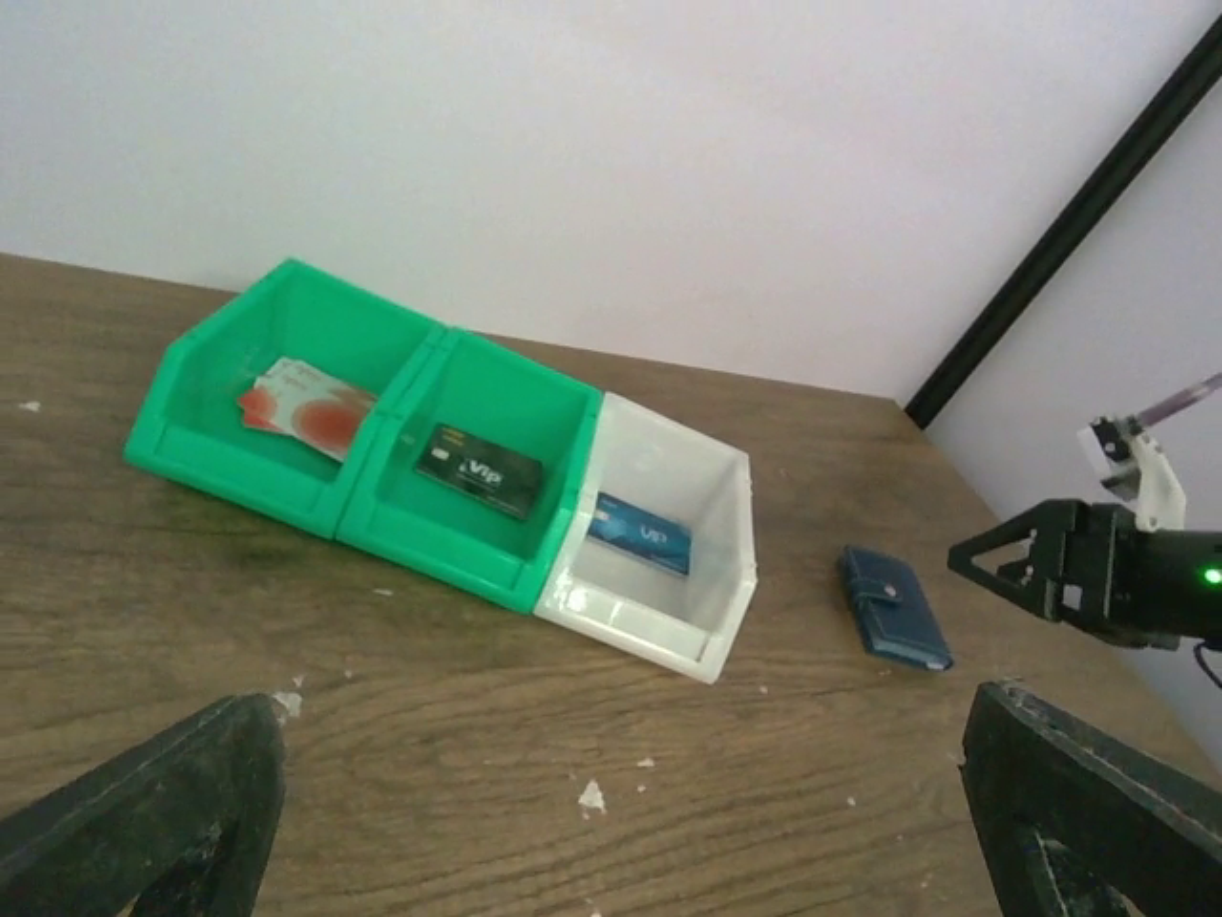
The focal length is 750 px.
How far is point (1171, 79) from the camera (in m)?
0.76
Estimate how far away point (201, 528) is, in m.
0.42
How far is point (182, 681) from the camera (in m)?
0.36
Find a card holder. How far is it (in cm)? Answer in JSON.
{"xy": [898, 625], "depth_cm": 58.5}
